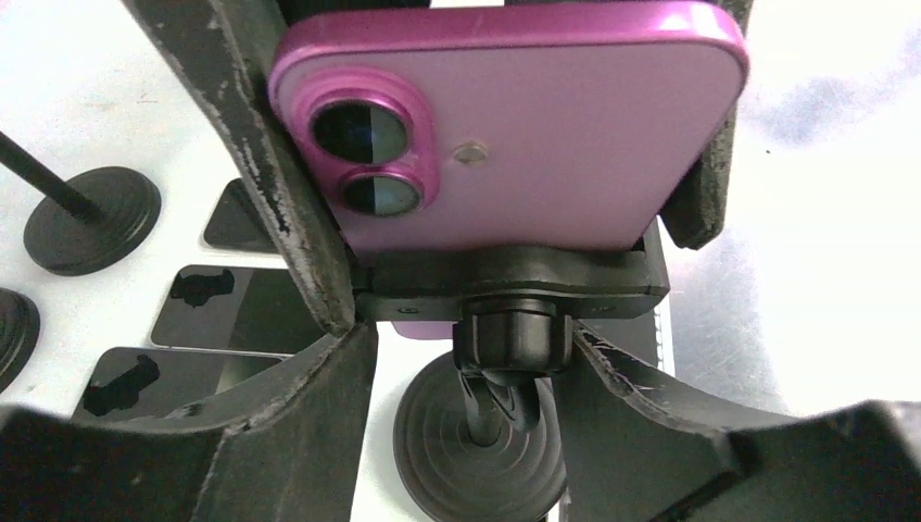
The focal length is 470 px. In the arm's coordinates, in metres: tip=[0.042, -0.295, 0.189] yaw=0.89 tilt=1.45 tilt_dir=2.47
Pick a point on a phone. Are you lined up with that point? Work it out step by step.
Phone: at (496, 125)
Spot straight below the gripper: (481, 431)
Error right in the picture ≈ 0.014 m
Error up in the picture ≈ -0.008 m, after correcting for the viewing angle (in raw pixels, the point is above the landing spot)
Picture right, in the arm's axes = (cos(yaw), sin(yaw)) = (cos(0.89), sin(0.89)) = (0.629, 0.777)
Picture up, in the arm's axes = (-sin(yaw), cos(yaw)) = (-0.777, 0.629)
Move = error right · picture right + error up · picture up = 0.014 · (0.629, 0.777) + (-0.008) · (-0.777, 0.629) = (0.015, 0.006) m
Goal = tip + move = (0.042, -0.295) + (0.015, 0.006) = (0.057, -0.289) m
Length of the move = √(0.015² + 0.006²) = 0.016 m
Lined up (within 0.02 m)? 0.016 < 0.02, so yes
